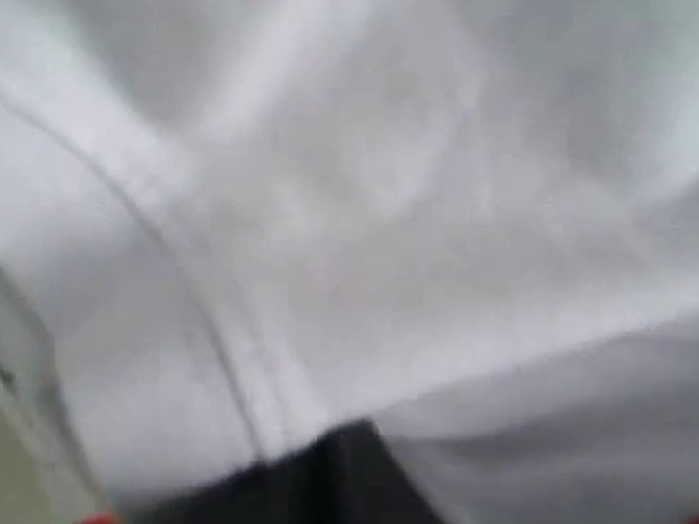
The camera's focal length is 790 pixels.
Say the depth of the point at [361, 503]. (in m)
0.086 metres
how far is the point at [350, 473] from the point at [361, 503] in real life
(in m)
0.007 metres
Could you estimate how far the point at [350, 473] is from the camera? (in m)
0.093 metres
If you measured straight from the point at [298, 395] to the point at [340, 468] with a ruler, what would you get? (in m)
0.016 metres
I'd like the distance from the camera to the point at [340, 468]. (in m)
0.094 metres
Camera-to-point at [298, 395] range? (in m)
0.107 metres
